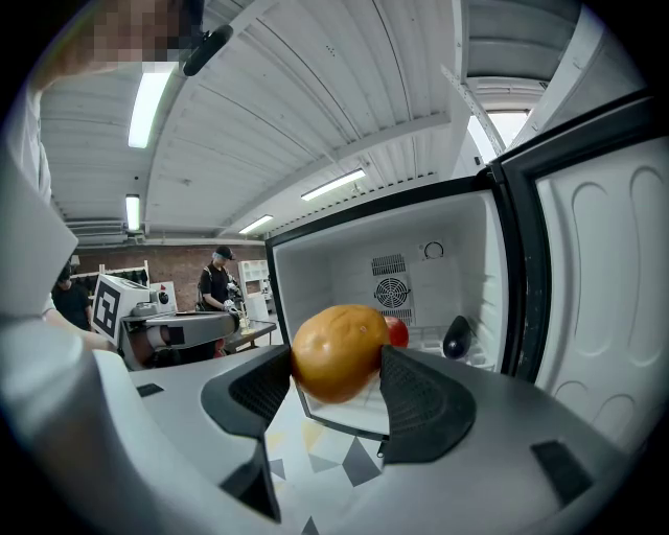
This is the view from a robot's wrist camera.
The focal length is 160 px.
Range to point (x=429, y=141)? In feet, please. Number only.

6.3

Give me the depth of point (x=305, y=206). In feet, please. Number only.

12.1

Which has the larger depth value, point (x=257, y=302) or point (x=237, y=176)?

point (x=257, y=302)

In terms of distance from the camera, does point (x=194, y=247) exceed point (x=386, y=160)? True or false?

true

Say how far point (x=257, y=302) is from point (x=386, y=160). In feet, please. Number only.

15.8

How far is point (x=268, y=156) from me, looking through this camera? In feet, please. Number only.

6.2

